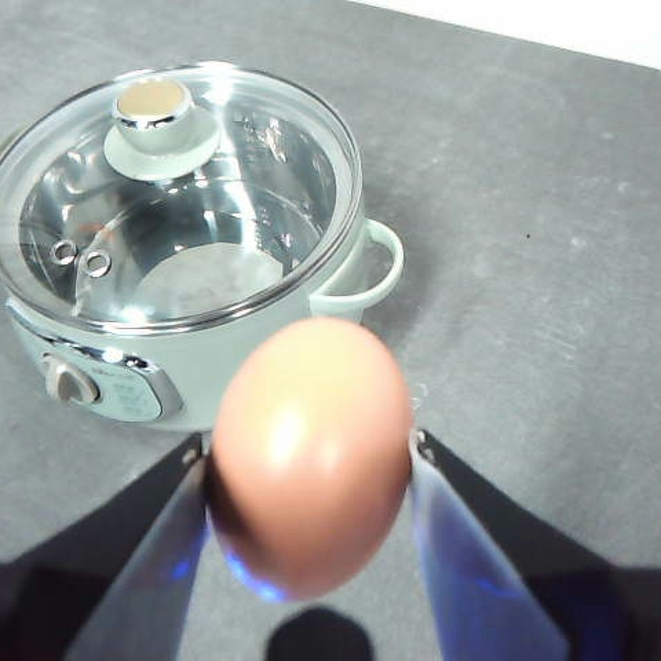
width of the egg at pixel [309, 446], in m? About 0.038 meters.
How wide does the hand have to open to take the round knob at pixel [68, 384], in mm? About 33 millimeters.
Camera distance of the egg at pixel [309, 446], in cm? About 11.0 centimeters.
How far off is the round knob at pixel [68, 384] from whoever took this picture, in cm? About 37.1 centimeters.
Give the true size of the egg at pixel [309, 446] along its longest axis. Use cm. About 5.4 centimeters.
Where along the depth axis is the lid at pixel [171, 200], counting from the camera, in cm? About 50.1 centimeters.
